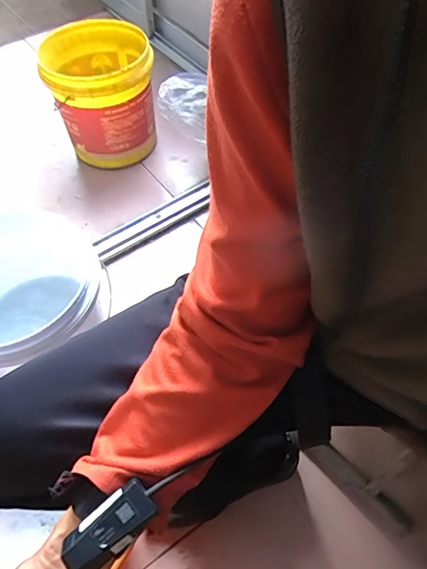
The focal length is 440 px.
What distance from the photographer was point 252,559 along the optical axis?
2.170ft

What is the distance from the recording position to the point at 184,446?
34.1cm

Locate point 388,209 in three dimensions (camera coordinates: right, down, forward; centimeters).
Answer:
(8.2, -3.5, 20.7)

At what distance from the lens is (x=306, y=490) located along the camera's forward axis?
699 millimetres

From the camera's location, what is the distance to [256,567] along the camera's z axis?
65.6 centimetres

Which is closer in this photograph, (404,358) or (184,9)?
(404,358)

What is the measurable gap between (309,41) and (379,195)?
73 millimetres

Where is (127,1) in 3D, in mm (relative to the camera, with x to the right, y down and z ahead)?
(-290, -950, 1474)

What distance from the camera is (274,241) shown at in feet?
0.868

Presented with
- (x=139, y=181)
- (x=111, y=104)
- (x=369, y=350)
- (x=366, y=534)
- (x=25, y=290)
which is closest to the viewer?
(x=369, y=350)

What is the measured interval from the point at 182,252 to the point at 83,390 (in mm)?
663

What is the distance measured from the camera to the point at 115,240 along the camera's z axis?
998mm

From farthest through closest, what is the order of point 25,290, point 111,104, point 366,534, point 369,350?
point 111,104 > point 25,290 > point 366,534 > point 369,350

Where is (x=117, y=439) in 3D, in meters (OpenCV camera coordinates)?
(-0.081, 0.131, 0.372)

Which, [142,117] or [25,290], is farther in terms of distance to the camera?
[142,117]

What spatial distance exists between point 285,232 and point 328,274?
0.035m

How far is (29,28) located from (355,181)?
1878mm

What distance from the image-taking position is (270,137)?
0.757 feet

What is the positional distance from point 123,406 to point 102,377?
5.4 cm

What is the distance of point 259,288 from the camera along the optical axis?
0.959 feet

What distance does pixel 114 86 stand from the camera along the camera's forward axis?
95.6 centimetres

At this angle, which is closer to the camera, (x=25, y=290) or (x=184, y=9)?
(x=25, y=290)

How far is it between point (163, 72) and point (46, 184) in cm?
62.6
